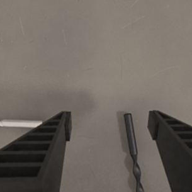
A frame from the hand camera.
1. What is the true 3D distance from point (x=179, y=45) to point (x=141, y=29)?
Approx. 3.2 cm
2. how far is it point (x=31, y=54) to point (x=168, y=31)
Approx. 11.8 cm
3. Depth reading at point (x=179, y=45)?
Approx. 16.7 cm
4. Tell me the distance from the camera to point (x=128, y=110).
Approx. 17.5 cm
5. Point (x=124, y=121) from point (x=128, y=110), distance?
Approx. 1.0 cm
6. Please report the distance between the lens and point (x=124, y=121).
Approx. 17.6 cm
